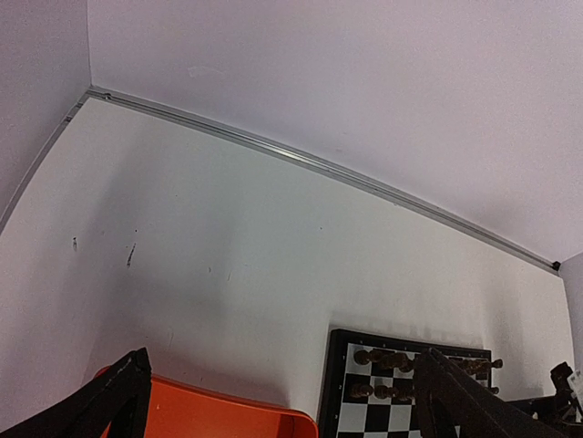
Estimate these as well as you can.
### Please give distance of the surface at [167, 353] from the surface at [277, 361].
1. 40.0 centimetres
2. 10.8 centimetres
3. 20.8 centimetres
2. 10.8 centimetres

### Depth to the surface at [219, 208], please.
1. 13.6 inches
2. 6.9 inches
1. 13.6 inches

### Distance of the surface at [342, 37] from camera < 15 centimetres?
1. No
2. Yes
1. No

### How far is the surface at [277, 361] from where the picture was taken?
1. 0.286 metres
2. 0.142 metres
1. 0.286 metres

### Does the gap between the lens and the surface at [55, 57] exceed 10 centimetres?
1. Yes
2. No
1. Yes

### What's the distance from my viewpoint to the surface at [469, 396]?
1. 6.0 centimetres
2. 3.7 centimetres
1. 6.0 centimetres

